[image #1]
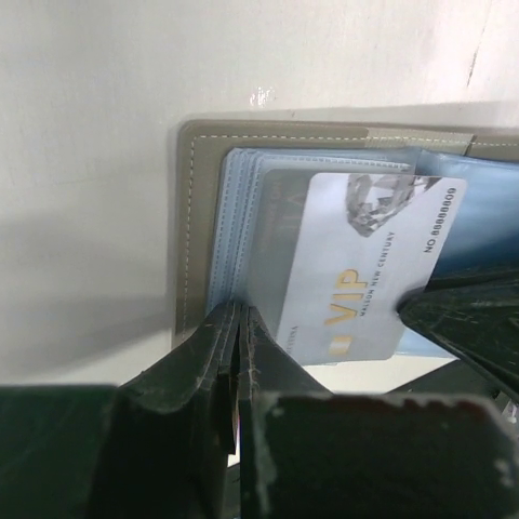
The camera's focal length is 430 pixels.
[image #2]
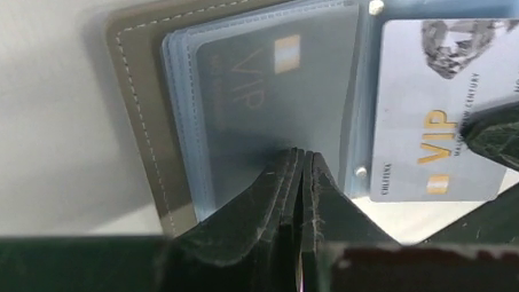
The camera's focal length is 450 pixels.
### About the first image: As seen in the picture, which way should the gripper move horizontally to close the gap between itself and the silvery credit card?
right

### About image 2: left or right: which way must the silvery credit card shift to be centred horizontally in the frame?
left

